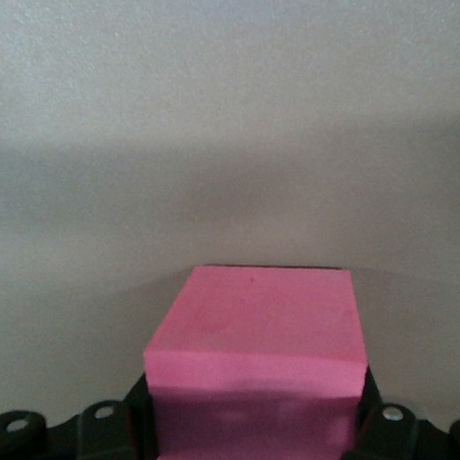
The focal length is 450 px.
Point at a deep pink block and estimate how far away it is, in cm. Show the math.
Location: (257, 361)
Edge pixels: (147, 376), (363, 376)
Size in pixels = 363 - 147 = 216 px
Real size ≈ 6.0 cm
Distance from the camera = focal length × real size / size in pixels = 450 × 6.0 / 216 = 12.5 cm
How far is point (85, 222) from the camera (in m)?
0.170
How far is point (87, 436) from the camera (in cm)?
10.2
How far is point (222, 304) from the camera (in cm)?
14.5
